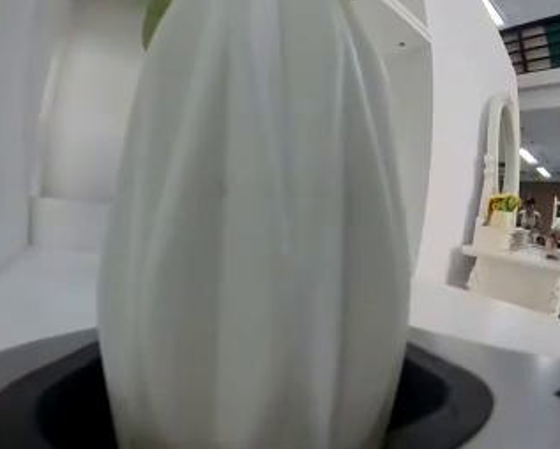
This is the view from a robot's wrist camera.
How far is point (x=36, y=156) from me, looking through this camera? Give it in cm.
roughly 28.8 centimetres

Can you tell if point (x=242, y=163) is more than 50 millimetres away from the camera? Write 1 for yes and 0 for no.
1

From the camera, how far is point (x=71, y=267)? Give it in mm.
roughly 319 millimetres

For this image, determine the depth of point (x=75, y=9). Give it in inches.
roughly 11.0 inches

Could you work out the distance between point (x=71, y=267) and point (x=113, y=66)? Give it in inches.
roughly 15.1 inches

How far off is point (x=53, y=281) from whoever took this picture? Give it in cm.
roughly 26.2 centimetres

